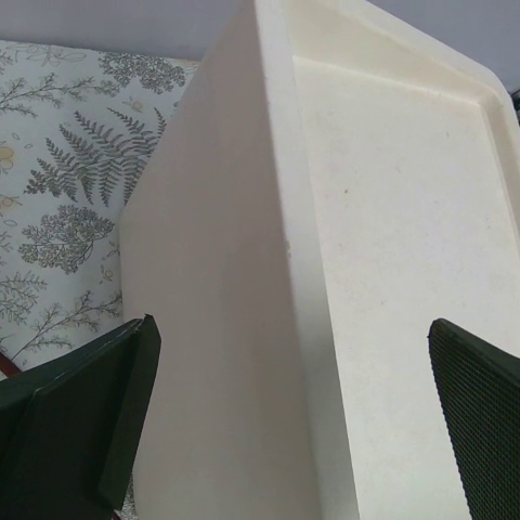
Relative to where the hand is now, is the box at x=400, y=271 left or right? right
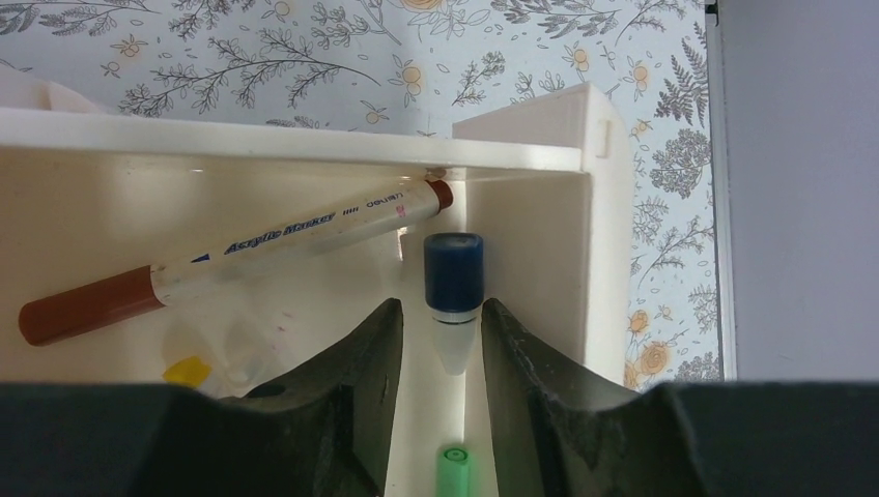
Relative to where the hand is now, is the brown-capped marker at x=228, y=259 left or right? left
